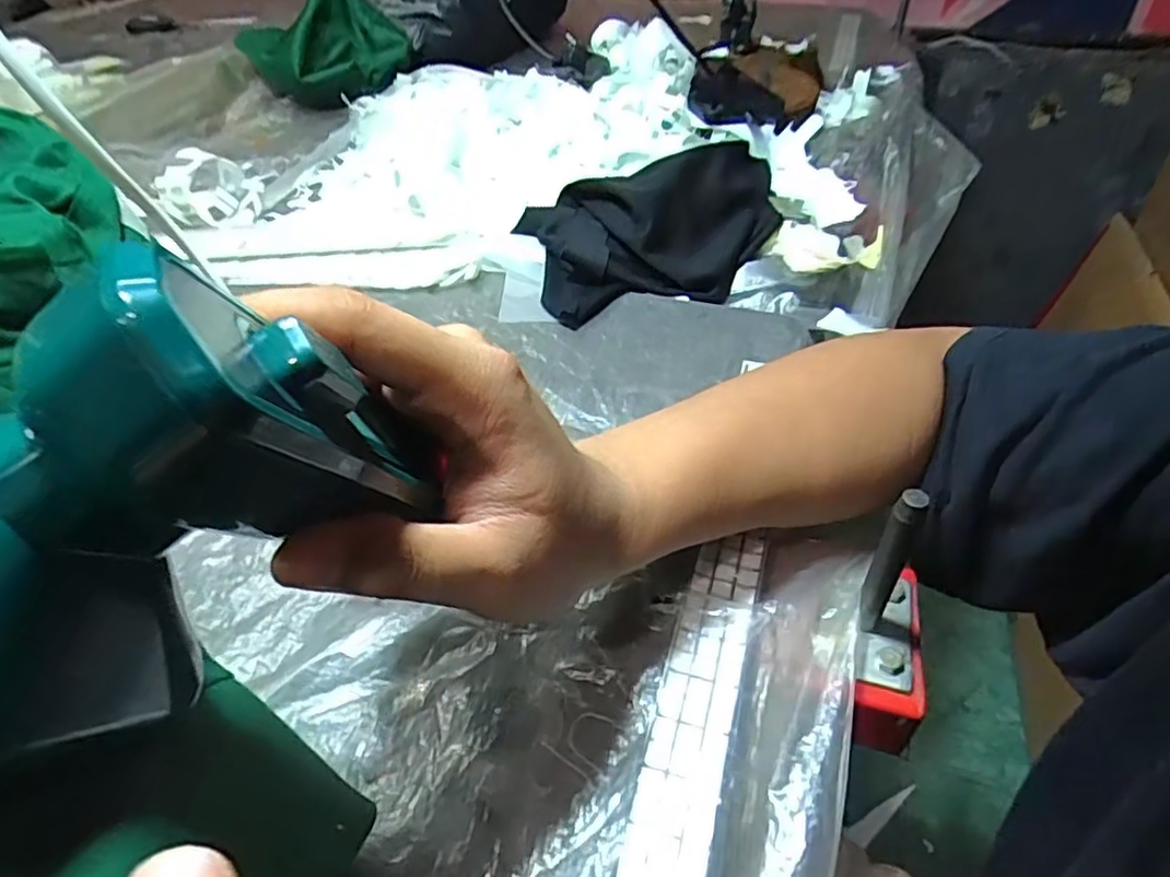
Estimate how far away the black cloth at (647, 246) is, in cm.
52.1
